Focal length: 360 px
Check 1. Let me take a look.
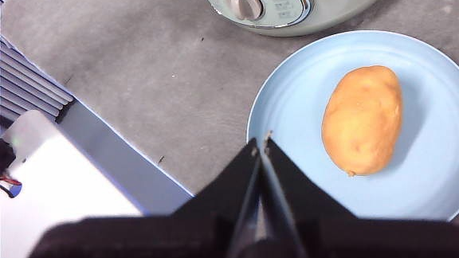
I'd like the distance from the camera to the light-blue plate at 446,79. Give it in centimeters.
31.6 cm

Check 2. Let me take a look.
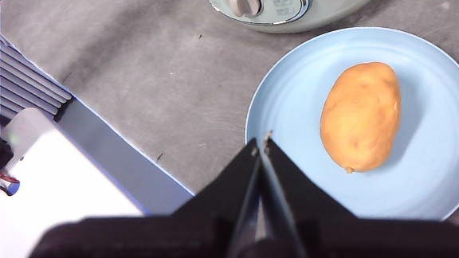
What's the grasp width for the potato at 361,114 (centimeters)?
6.2 cm

